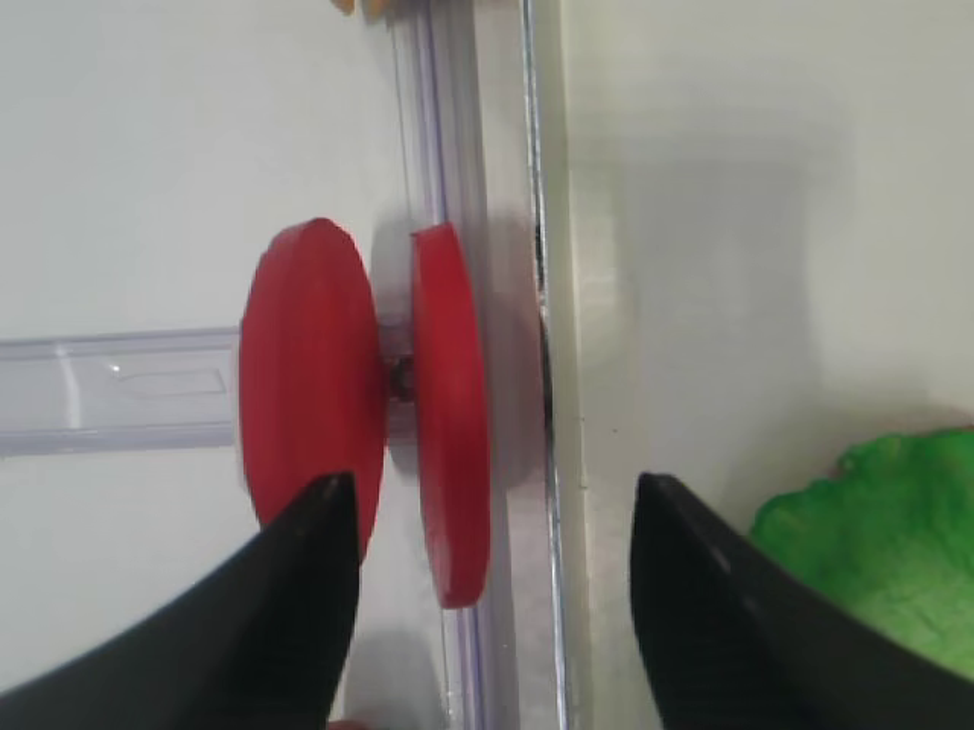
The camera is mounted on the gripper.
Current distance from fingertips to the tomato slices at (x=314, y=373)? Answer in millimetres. 50
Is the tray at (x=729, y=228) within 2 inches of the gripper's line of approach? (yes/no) No.
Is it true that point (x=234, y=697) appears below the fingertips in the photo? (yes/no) Yes.
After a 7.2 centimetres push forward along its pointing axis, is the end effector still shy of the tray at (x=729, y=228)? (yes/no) Yes.
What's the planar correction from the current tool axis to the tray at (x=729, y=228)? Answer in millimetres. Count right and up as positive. [65, 22]
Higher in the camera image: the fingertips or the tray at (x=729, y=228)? The tray at (x=729, y=228).
